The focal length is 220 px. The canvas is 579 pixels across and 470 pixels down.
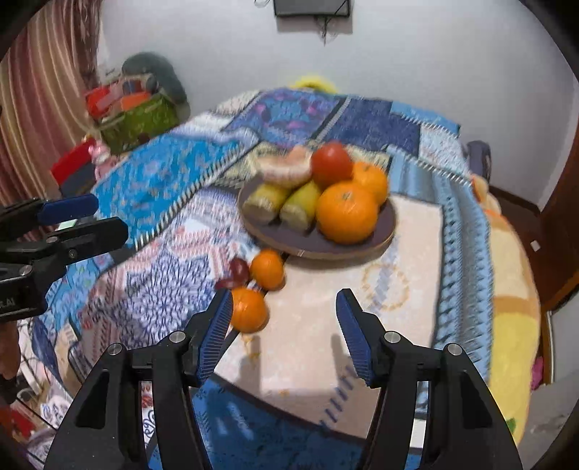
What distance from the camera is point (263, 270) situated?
19.3 centimetres

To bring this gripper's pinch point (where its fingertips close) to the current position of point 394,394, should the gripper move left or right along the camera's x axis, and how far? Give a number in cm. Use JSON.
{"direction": "right", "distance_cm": 3.1}

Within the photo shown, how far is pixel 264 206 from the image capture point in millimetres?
221

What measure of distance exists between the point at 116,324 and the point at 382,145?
0.487 m

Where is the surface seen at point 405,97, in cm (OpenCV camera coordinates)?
(69.5, -80.6, 94.0)

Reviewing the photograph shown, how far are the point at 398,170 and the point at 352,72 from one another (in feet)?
3.363

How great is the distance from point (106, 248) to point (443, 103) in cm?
150.8

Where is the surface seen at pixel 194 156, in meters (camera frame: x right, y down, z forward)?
(-0.156, -0.148, 0.354)

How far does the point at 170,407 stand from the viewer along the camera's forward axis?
0.140 feet

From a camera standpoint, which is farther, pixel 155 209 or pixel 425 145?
pixel 425 145

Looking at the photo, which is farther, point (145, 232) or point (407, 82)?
point (407, 82)

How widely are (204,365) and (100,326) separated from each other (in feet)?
0.621

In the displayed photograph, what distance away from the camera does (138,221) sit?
26.6 cm

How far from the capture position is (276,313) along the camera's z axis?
18.9 centimetres

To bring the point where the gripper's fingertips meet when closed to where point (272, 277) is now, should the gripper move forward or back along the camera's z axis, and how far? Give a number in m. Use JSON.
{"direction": "forward", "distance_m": 0.063}

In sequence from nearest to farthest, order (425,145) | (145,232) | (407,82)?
(145,232), (425,145), (407,82)

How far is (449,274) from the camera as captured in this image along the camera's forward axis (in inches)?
7.70

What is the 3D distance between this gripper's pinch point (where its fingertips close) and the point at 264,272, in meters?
0.066

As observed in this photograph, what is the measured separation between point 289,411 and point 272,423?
0.053ft

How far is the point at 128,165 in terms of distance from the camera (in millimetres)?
329

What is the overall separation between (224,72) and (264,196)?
137.2cm

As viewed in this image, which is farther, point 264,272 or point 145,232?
point 145,232

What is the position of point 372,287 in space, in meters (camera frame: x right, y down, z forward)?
(0.085, 0.046, 0.199)

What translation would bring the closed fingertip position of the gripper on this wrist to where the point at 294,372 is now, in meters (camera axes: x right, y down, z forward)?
(0.008, 0.067, 0.024)

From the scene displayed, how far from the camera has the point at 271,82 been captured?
1.100 meters

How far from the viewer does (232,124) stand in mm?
438

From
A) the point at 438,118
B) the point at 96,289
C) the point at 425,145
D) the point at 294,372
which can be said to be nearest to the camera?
the point at 294,372
